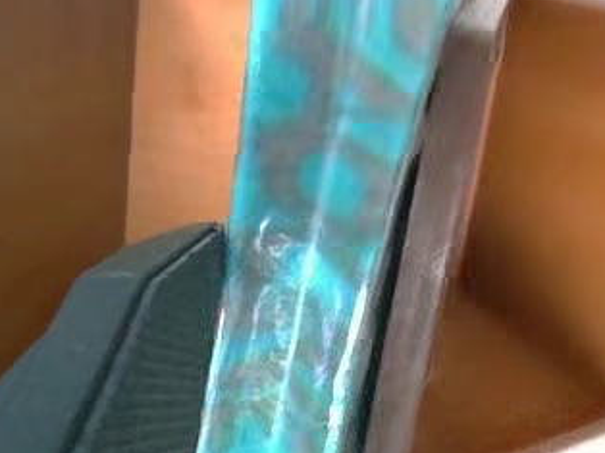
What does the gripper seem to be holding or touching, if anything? It seems to be at a long, shiny item with a teal and grey pattern, though the blur makes the contact hard to confirm.
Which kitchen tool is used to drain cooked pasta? A colander
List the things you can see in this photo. Shiny teal-patterned item, dark grey ridged part, greyish strip, brown surfaces
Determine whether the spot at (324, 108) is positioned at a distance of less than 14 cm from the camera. yes
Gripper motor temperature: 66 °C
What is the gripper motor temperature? 66 °C
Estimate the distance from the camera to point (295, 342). ~10.8 cm
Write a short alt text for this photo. A blurry close-up of a glossy teal-patterned item beside dark grey parts, with brown surfaces behind.
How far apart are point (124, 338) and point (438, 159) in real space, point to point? ~5.0 cm
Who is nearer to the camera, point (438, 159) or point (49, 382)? point (49, 382)
